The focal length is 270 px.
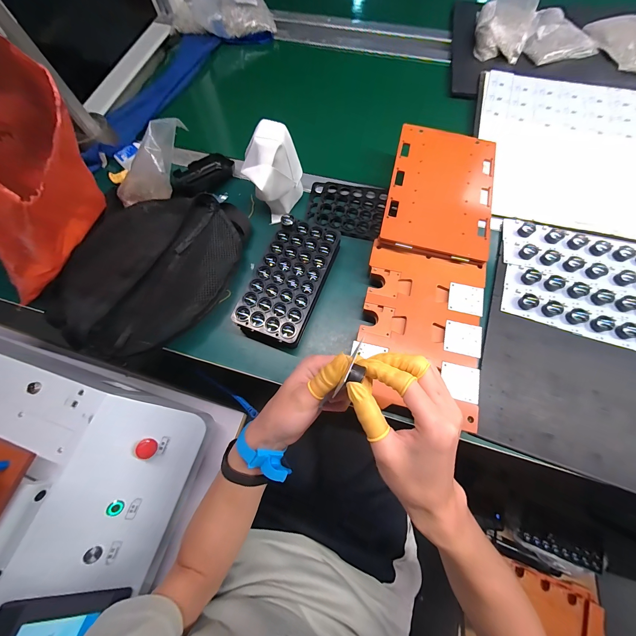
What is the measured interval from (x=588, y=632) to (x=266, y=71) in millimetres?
1603

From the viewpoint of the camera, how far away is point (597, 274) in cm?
40.4

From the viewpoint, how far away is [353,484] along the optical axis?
428 mm

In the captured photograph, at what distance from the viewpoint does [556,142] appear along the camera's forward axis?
1.656 feet

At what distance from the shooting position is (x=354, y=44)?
653 millimetres

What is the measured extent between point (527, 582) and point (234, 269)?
1013 mm

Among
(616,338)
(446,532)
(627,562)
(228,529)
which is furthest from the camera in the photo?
(627,562)

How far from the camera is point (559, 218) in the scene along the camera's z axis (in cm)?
46.3

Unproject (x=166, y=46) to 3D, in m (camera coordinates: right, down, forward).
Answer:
(-0.394, -0.706, 0.694)

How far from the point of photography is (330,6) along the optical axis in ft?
3.38

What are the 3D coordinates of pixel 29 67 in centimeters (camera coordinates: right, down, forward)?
(-34.1, -29.6, 31.6)

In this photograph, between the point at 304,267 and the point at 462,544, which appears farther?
the point at 304,267

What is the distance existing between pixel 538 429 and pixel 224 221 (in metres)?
0.55

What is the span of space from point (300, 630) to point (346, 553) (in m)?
0.10

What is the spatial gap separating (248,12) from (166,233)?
24.94 inches

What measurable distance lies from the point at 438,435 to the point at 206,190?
52.6 centimetres

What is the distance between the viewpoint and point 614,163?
479 mm

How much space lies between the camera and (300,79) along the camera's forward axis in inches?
29.57

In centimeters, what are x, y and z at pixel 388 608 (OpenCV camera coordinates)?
(10.4, 42.8, 39.4)

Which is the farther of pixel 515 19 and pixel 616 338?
pixel 515 19

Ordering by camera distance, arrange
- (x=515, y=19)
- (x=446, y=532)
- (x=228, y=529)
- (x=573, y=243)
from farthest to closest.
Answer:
(x=515, y=19)
(x=573, y=243)
(x=228, y=529)
(x=446, y=532)

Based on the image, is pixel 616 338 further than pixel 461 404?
Yes

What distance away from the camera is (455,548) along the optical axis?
0.748 feet
